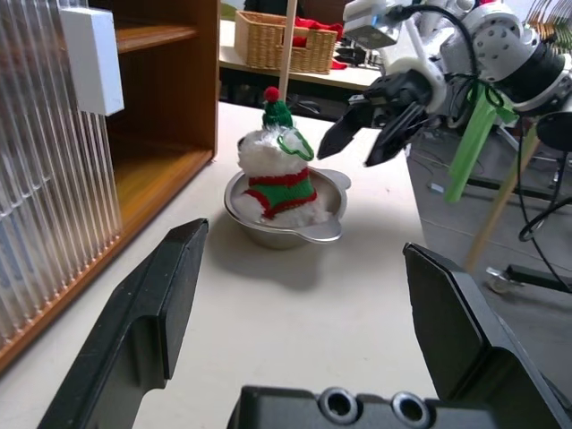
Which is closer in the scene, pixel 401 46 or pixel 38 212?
pixel 38 212

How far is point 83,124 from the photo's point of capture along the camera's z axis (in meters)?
0.219

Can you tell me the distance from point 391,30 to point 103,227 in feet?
0.944

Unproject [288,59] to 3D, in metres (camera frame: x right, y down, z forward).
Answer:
(0.007, -0.410, 0.933)

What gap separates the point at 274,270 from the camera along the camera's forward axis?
315 millimetres

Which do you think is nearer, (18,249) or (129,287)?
(129,287)

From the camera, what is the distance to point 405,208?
0.430 meters

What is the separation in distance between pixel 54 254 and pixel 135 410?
0.621 ft

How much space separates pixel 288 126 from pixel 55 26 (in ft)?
0.610

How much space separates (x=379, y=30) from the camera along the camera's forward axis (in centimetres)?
30.1

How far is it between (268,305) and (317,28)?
993mm

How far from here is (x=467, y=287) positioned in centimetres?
8.1

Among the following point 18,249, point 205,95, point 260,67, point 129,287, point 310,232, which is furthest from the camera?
point 260,67

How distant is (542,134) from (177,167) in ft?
1.291

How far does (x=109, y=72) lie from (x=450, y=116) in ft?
0.954

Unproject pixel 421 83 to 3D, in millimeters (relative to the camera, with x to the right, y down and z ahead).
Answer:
(124, -120, 323)

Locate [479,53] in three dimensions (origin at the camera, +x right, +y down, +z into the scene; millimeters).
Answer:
(184, -154, 335)

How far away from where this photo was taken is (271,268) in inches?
12.47

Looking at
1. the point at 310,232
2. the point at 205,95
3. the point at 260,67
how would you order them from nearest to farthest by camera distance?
the point at 310,232, the point at 205,95, the point at 260,67

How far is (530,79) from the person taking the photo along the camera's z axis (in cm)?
33.8

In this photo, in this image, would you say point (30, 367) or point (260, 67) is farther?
point (260, 67)

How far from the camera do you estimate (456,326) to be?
78 millimetres

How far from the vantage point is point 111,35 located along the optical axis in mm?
199
